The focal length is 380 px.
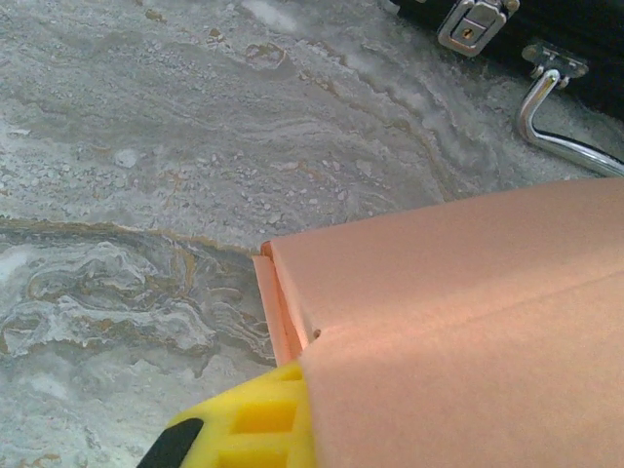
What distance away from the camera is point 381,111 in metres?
0.217

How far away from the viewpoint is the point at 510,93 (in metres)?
0.229

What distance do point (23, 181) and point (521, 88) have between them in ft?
0.922

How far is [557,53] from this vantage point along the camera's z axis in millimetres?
196

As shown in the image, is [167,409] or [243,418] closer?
[243,418]

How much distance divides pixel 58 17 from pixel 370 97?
174 mm

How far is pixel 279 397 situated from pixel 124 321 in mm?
145

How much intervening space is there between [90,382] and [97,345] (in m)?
0.017

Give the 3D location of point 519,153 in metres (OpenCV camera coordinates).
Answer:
(0.120, -0.048, 0.224)

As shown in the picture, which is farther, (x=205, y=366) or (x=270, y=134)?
(x=270, y=134)

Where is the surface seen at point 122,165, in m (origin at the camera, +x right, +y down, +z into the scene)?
(-0.100, -0.036, 0.196)

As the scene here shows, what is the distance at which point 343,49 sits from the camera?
0.722 feet

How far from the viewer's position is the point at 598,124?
0.233 metres

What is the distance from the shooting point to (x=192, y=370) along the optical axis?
18.7cm

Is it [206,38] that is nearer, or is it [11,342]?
[11,342]

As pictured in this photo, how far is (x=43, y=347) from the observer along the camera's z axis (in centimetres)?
18.0

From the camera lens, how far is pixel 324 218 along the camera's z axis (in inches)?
8.06
